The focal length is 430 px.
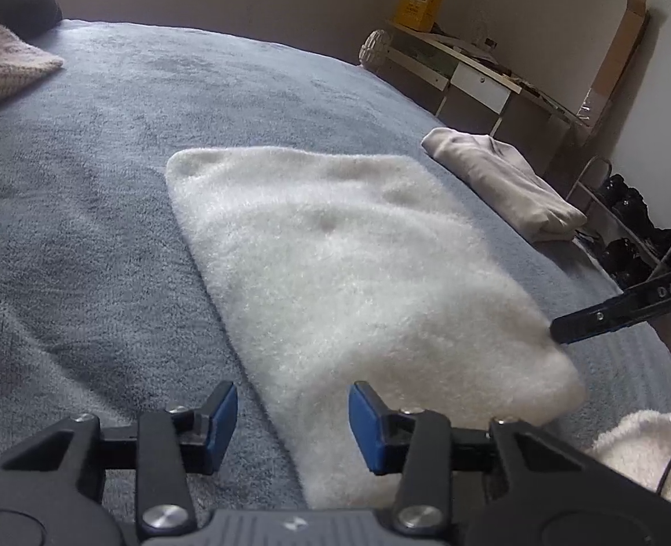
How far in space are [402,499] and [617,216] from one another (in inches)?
61.56

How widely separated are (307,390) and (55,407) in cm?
12.6

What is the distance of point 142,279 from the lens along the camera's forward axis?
0.840 feet

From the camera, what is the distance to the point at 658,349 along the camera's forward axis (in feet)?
1.764

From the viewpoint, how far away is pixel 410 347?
0.218 meters

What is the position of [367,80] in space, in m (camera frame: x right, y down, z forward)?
(0.092, -0.504, 1.056)

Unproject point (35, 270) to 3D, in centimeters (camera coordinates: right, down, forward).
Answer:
(-18.4, -0.3, 22.0)

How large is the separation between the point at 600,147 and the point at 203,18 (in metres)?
1.700

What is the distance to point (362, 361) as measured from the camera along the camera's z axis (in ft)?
0.665

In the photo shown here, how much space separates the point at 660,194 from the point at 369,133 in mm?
1391

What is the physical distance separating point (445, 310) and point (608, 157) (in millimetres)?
1700

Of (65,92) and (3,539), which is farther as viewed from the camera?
(65,92)

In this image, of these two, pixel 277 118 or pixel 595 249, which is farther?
pixel 595 249

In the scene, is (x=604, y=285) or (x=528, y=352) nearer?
(x=528, y=352)

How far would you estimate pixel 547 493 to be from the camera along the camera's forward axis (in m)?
0.061

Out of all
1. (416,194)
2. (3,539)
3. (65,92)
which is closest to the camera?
(3,539)

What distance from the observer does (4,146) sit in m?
0.295

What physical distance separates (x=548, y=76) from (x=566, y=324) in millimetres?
1825

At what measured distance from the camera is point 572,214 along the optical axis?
2.161 ft

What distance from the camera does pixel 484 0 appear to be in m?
1.819

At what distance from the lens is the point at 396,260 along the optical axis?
278mm

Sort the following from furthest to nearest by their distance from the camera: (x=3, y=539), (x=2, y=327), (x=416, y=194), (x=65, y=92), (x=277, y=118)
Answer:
(x=277, y=118)
(x=65, y=92)
(x=416, y=194)
(x=2, y=327)
(x=3, y=539)

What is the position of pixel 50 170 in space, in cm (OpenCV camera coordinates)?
(-23.4, -8.8, 29.5)
